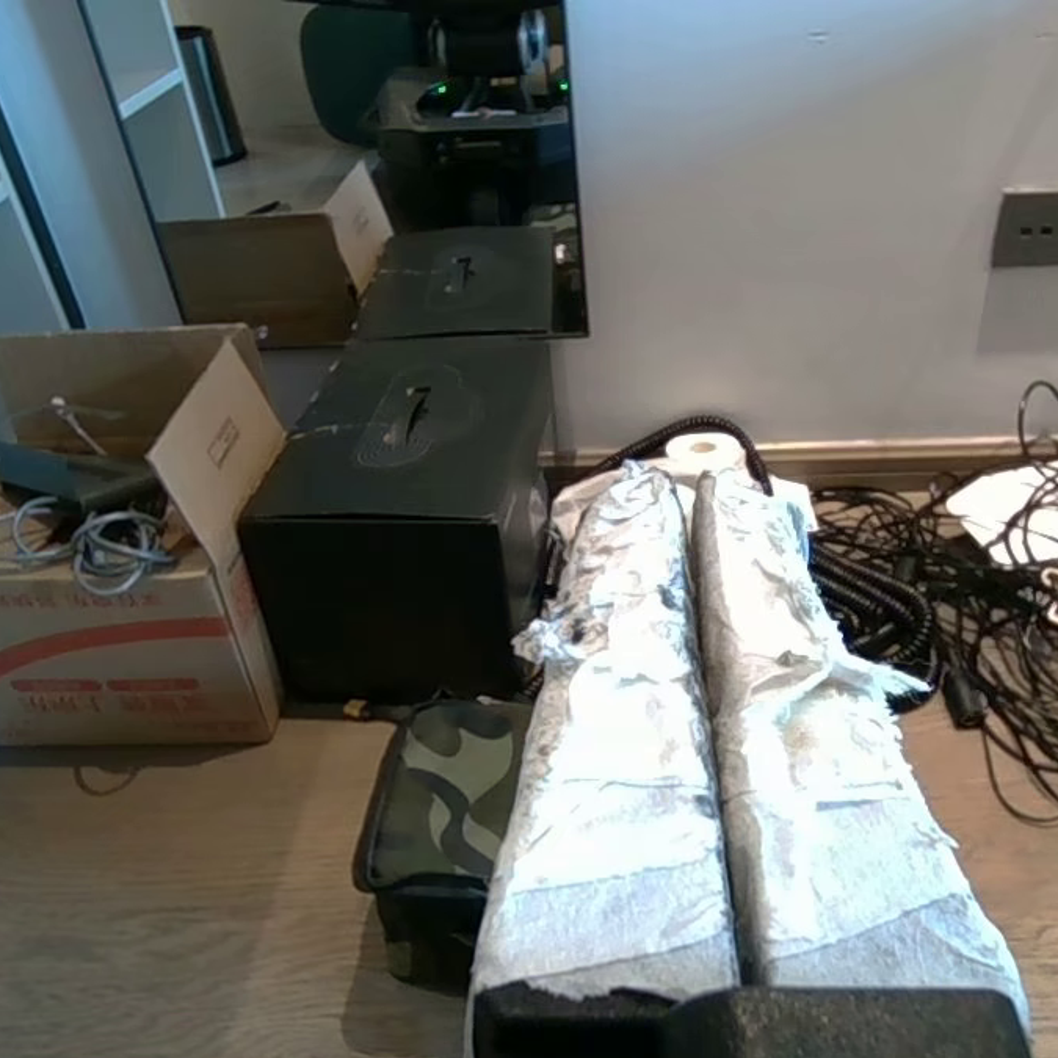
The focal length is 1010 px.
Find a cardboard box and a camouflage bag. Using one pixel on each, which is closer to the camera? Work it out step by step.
Cardboard box: at (270, 271), depth ≈ 133.8 cm
Camouflage bag: at (444, 793), depth ≈ 77.1 cm
Depths: 77.1 < 133.8
Closer: camouflage bag
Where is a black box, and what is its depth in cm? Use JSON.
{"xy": [395, 511], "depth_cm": 93.6}
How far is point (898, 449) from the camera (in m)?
1.331
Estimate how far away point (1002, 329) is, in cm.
123.1
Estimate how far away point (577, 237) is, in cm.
118.5
